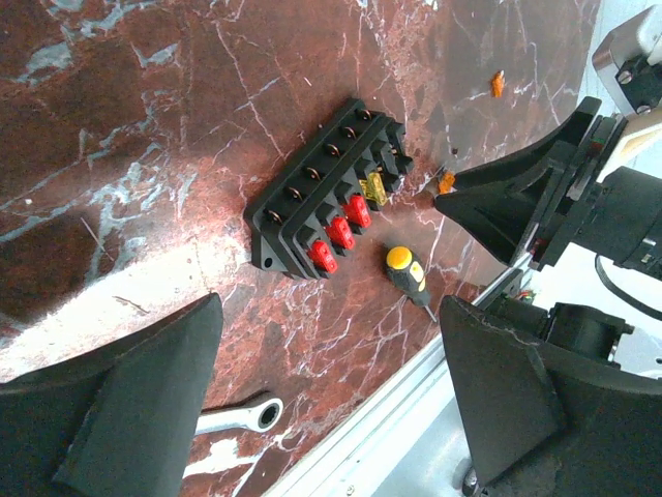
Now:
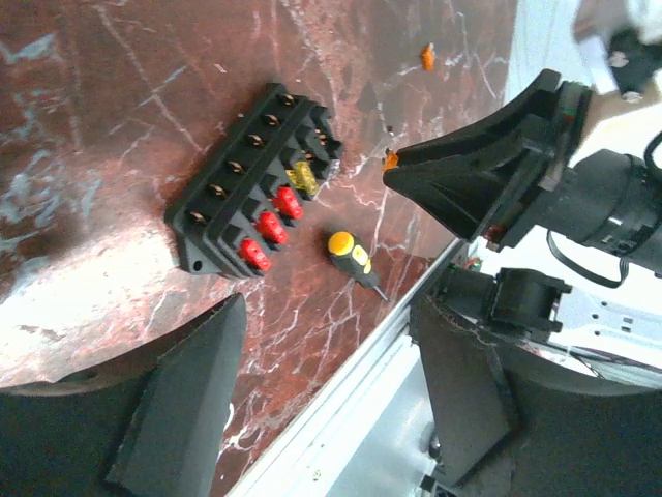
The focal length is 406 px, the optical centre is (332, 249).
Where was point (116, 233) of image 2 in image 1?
[203, 223]
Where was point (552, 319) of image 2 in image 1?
[611, 360]
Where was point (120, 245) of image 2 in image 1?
[205, 235]
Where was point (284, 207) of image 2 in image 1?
[355, 215]
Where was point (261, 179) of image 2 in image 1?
[335, 186]
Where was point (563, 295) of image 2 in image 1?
[623, 335]
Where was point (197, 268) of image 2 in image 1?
[267, 265]
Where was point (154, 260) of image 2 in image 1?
[231, 253]
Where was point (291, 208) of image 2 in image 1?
[361, 216]
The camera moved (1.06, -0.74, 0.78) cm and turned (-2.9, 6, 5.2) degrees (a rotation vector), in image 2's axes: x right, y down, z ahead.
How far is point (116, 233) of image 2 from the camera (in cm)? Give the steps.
In image 1: (203, 223)
Lens distortion: small
Corrected for the turn = (203, 223) rotated by (2.9, -6, -5.2) degrees = (151, 215)
Parallax in x = 151 − 116 = 35 px
Pixels from centre = 151 − 332 = -181 px
Depth = (focal length × move right − pixels from centre × move ahead) ÷ parallax = (406 × 1.06 − (-181) × 0.78) ÷ 35 = (430.36 − (-141.18)) ÷ 35 = 571.54 ÷ 35 = 16.3 cm
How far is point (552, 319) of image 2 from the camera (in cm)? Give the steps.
In image 1: (611, 360)
Lens distortion: small
Corrected for the turn = (611, 360) rotated by (2.9, -6, -5.2) degrees = (557, 310)
Parallax in y = 310 − 319 = -9 px, too small to triangulate
Depth ≈ 44.2 cm
